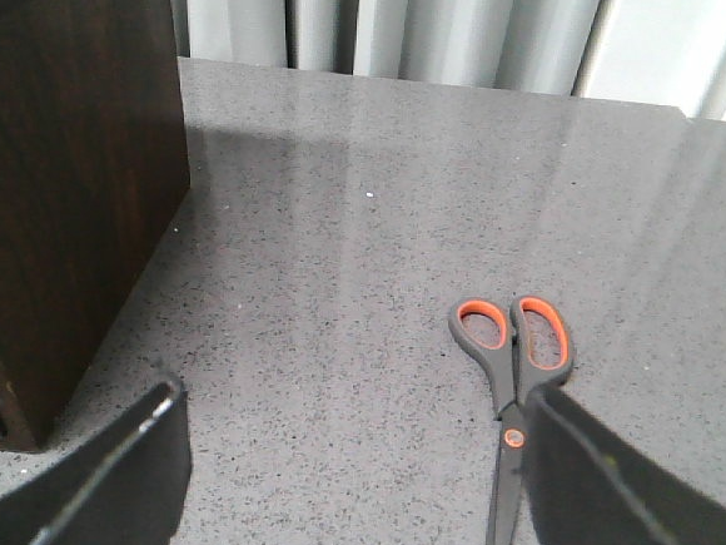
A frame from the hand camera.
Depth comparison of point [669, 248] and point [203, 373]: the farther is point [669, 248].
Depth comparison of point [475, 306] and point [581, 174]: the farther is point [581, 174].
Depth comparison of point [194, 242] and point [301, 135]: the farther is point [301, 135].
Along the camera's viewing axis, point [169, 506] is 4.1in out.
